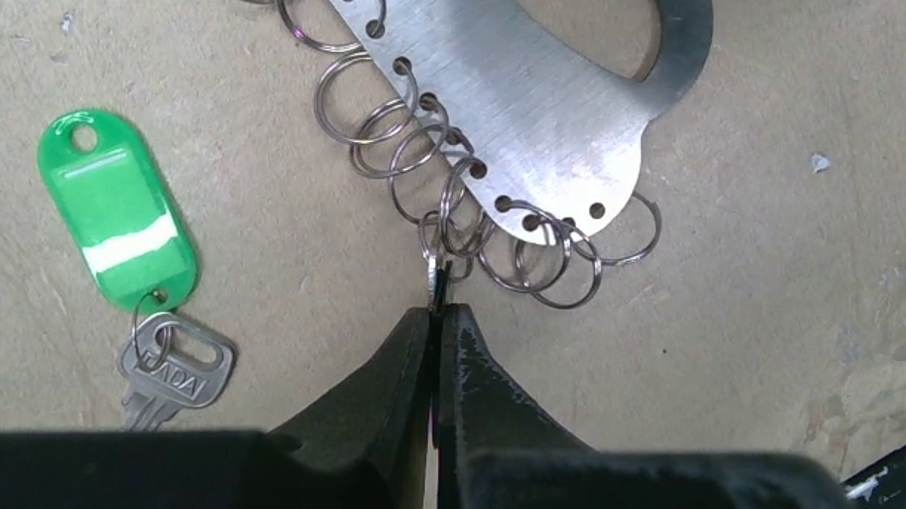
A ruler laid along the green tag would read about 0.048 meters.
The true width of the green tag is 0.022 meters.
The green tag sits 0.141 meters from the camera.
